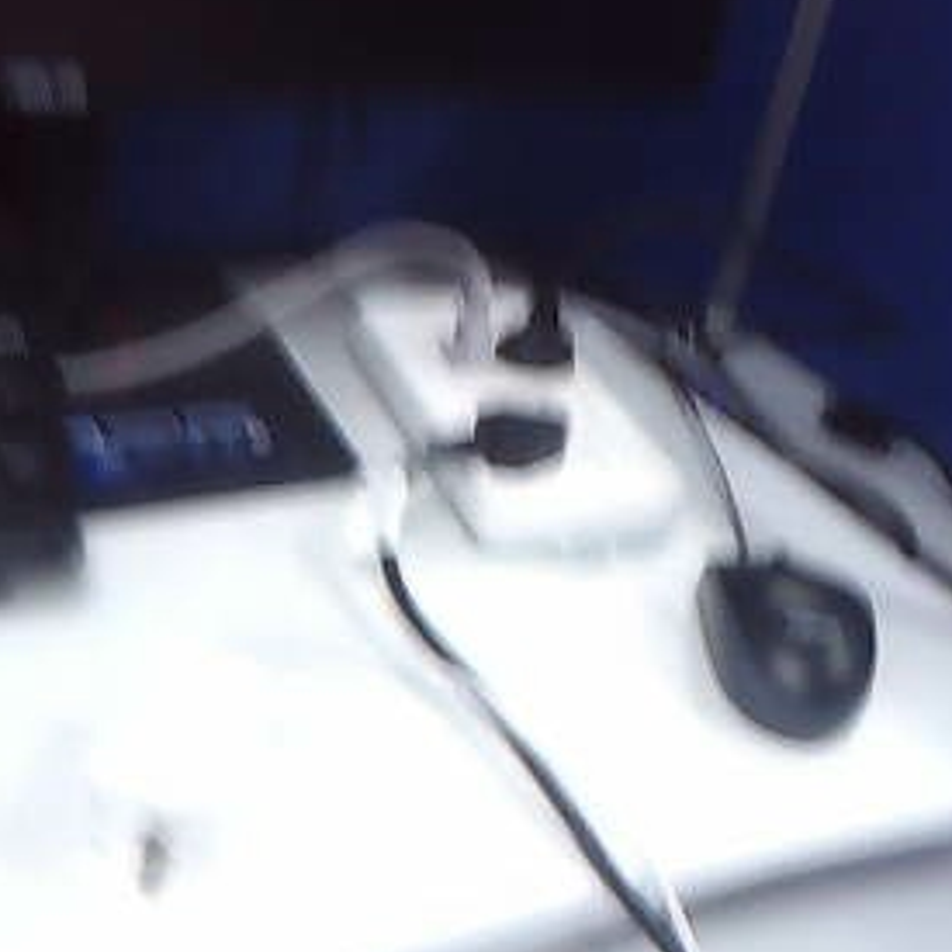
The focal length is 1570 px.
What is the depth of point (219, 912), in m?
0.46
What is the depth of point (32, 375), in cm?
59.2
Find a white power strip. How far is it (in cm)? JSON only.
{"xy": [611, 493], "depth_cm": 63.5}
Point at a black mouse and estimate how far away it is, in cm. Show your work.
Pixel: (787, 631)
Endpoints: (707, 647), (874, 647)
Size in pixels = 874 − 707 = 167 px
Actual size ≈ 6.0 cm
Distance = focal length × actual size ÷ size in pixels = 1570 × 6.0 ÷ 167 = 56.4 cm
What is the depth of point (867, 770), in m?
0.57
